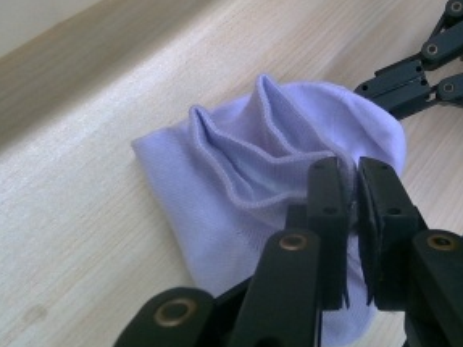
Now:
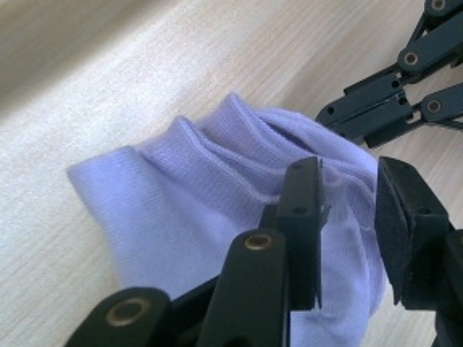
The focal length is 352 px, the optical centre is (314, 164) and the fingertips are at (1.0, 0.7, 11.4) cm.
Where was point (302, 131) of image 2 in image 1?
[349, 99]
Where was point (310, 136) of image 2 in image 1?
[355, 104]
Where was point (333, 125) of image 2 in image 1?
[368, 98]
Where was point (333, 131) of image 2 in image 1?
[371, 101]
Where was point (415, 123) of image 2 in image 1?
[431, 101]
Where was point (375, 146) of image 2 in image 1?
[398, 118]
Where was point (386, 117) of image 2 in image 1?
[409, 94]
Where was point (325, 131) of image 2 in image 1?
[366, 100]
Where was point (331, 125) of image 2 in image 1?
[367, 97]
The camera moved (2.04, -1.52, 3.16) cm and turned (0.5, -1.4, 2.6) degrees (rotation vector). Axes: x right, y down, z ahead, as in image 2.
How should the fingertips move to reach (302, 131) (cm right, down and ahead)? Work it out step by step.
Same point in image 1: (349, 99)
Lens distortion: small
With the camera's turn undone = (349, 99) rotated by (-0.5, 1.4, -2.6) degrees = (355, 100)
Disparity in x = 355 − 302 = 53 px
Pixels from centre = 355 − 314 = 41 px
Depth = (focal length × move right − pixels from centre × move ahead) / disparity = (352 × 2.04 − 41 × 3.16) / 53 = (718.08 − 129.56) / 53 = 588.52 / 53 = 11.1 cm
Right of the camera = (x − centre x) × depth / focal length = (302 − 314) × 11.1 / 352 = -0.4 cm
Down from the camera = (y − centre y) × depth / focal length = (131 − 164) × 11.1 / 352 = -1.0 cm
Offset = (right, down, depth) − fingertips = (-0.4, -1.0, 11.1) − (1.0, 0.7, 11.4) = (-1.4, -1.7, -0.3) cm
Between the fingers? maybe
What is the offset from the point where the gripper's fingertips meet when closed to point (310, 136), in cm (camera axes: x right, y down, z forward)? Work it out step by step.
Same point in image 1: (355, 104)
Lens distortion: small
With the camera's turn undone = (355, 104) rotated by (-0.5, 1.4, -2.6) degrees = (361, 105)
Disparity in x = 361 − 310 = 51 px
Pixels from centre = 361 − 314 = 47 px
Depth = (focal length × move right − pixels from centre × move ahead) / disparity = (352 × 2.04 − 47 × 3.16) / 51 = (718.08 − 148.52) / 51 = 569.56 / 51 = 11.2 cm
Right of the camera = (x − centre x) × depth / focal length = (310 − 314) × 11.2 / 352 = -0.1 cm
Down from the camera = (y − centre y) × depth / focal length = (136 − 164) × 11.2 / 352 = -0.9 cm
Offset = (right, down, depth) − fingertips = (-0.1, -0.9, 11.2) − (1.0, 0.7, 11.4) = (-1.1, -1.6, -0.2) cm
Between the fingers? maybe
